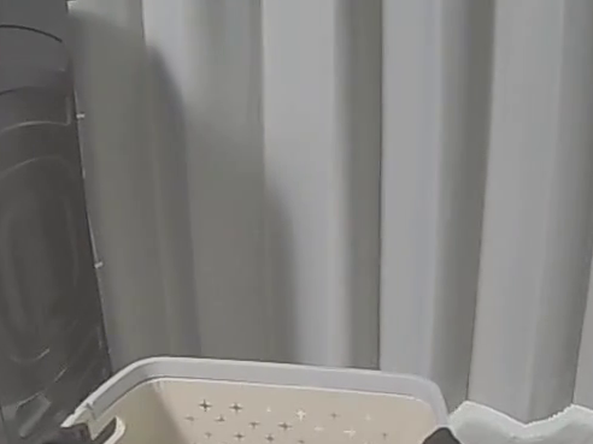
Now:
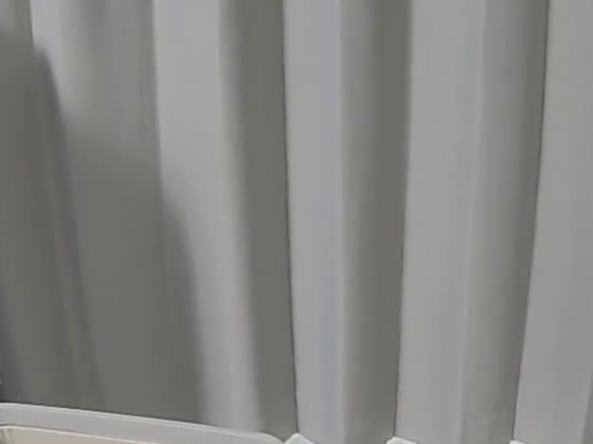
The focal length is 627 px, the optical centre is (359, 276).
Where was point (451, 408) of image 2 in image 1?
[522, 374]
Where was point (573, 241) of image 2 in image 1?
out of view
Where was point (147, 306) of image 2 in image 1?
[248, 282]
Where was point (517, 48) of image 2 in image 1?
[589, 55]
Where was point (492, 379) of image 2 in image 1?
[560, 348]
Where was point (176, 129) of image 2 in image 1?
[283, 120]
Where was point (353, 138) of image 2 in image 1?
[449, 131]
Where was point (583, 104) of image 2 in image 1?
out of view
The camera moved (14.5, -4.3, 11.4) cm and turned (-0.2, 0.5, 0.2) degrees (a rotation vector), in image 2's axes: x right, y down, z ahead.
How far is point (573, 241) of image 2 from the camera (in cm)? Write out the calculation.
Match in image 1: out of view, so can't triangulate
Depth by eye ≈ 95.3 cm
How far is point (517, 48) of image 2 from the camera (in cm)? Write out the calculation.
Match in image 1: (589, 55)
Lens distortion: too large to triangulate
Depth by eye ≈ 85.9 cm
